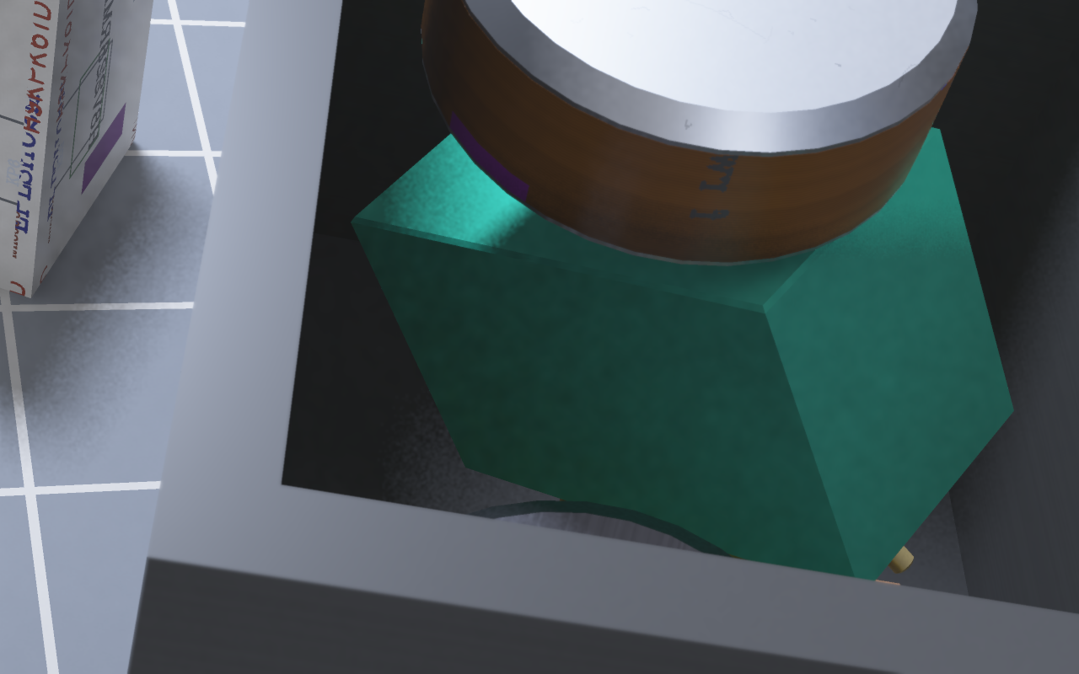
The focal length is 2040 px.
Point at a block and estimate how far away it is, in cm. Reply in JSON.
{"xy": [703, 364], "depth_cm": 33.9}
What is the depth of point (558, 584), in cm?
17.3
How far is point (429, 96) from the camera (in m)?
0.494
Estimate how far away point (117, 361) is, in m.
0.481
